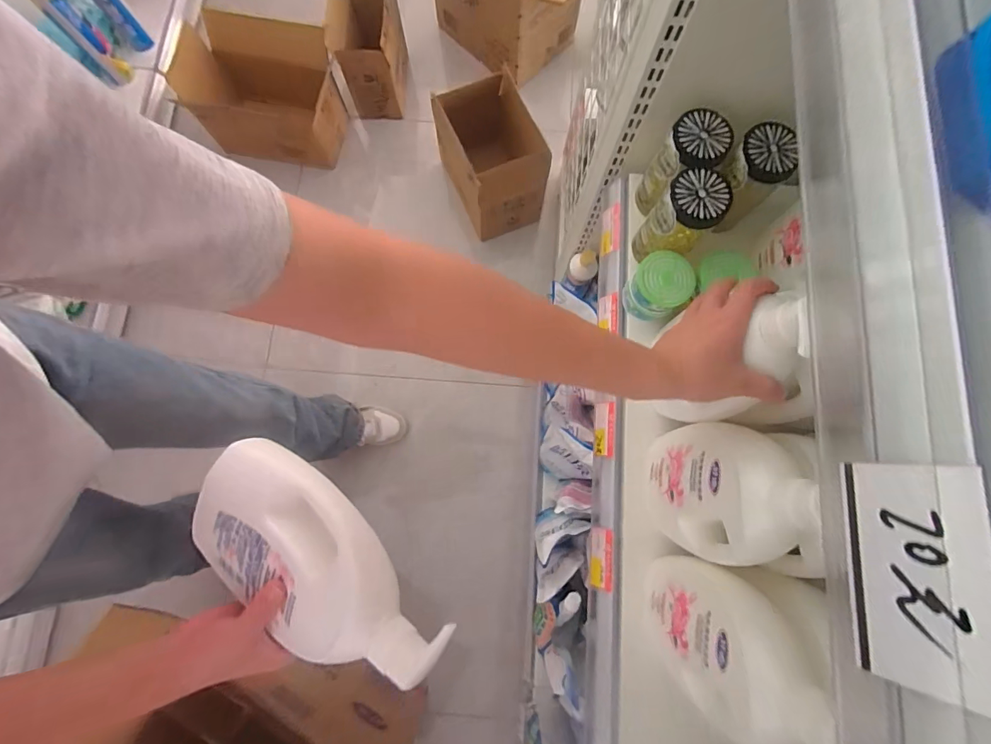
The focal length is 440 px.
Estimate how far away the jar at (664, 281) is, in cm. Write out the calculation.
Opposite edges: (623, 288), (697, 288)
Physical size ≈ 9.1 cm
Size in the image = 697 − 623 = 74 px
Distance = focal length × physical size ÷ size in the image = 440 × 9.1 ÷ 74 = 54.1 cm
